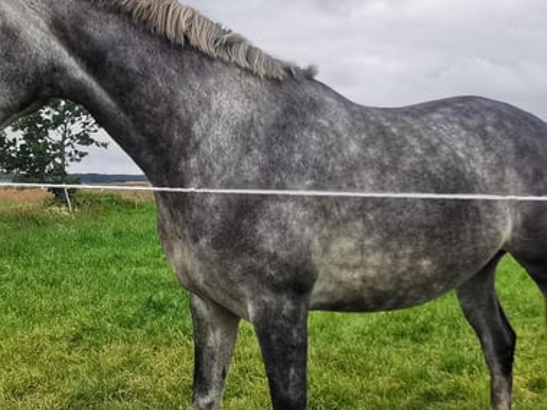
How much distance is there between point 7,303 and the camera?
370 centimetres

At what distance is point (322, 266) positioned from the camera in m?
2.37

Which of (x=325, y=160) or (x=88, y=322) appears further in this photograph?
(x=88, y=322)

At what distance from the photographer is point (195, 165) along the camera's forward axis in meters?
2.28

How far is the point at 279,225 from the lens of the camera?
7.33ft

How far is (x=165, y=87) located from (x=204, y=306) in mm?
937

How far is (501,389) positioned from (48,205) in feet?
8.96

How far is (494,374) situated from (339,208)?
4.74ft

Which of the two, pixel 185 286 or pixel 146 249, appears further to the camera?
pixel 146 249

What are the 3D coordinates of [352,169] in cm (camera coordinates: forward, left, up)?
(241, -31, 14)

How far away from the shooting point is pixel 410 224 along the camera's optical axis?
8.13 ft

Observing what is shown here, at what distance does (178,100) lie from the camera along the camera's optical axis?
2295mm

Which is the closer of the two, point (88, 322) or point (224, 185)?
point (224, 185)

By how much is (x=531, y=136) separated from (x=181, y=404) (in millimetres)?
2411

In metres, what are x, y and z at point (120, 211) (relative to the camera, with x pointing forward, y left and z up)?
(3.56, 0.91, -0.04)

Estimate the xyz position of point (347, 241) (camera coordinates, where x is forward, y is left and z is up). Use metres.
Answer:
(2.38, -0.29, -0.14)

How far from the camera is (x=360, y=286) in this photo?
8.04ft

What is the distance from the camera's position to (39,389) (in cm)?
352

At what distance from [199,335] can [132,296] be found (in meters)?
1.35

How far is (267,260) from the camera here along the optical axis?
2.23 metres

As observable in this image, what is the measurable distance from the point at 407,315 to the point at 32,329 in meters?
2.47
